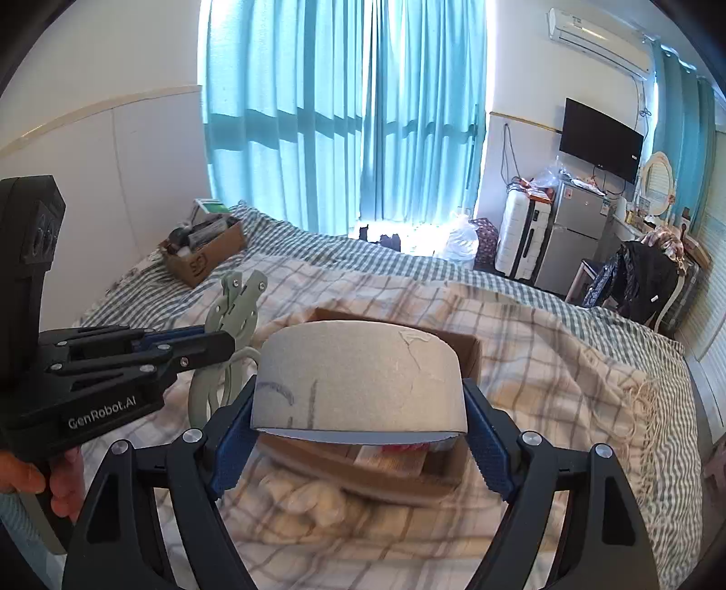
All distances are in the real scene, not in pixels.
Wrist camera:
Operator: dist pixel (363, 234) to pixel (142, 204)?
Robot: 164.9 cm
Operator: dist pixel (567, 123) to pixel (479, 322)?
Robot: 195.6 cm
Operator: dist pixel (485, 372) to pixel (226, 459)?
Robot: 39.7 cm
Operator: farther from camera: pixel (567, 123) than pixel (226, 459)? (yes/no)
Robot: yes
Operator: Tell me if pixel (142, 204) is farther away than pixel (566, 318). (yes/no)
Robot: yes
